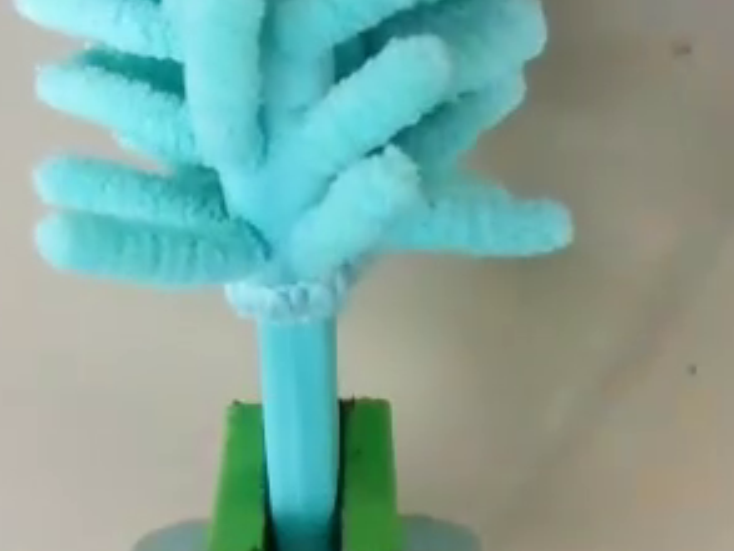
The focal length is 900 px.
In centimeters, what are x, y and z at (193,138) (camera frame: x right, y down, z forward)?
(-2.0, -1.6, 10.4)

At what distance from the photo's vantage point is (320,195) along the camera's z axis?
0.341ft

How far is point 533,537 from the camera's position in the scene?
26.7cm

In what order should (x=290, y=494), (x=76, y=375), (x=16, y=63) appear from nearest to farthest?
(x=290, y=494)
(x=16, y=63)
(x=76, y=375)

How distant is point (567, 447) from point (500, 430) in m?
0.020

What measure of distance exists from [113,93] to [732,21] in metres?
0.144

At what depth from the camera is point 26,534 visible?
306 mm

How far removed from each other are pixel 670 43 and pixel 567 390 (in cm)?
9.7

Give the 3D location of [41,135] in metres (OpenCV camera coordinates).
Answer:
(-0.086, -0.037, 0.227)

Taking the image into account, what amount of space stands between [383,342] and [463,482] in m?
0.053

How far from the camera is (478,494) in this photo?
262mm

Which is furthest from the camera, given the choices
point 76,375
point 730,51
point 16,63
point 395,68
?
point 76,375

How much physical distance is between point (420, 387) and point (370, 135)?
0.507 ft

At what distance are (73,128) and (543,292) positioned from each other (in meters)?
0.129

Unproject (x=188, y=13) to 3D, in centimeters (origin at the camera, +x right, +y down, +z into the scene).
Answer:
(-1.9, -2.8, 9.3)

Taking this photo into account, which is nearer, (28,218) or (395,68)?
(395,68)

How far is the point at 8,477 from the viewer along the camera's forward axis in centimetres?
29.3

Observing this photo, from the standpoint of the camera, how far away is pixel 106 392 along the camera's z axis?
265 mm

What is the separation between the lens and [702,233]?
21.2cm

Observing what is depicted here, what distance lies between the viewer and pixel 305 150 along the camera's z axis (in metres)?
0.101

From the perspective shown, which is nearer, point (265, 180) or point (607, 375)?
point (265, 180)

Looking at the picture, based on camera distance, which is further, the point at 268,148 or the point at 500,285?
the point at 500,285

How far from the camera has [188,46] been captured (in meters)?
0.095
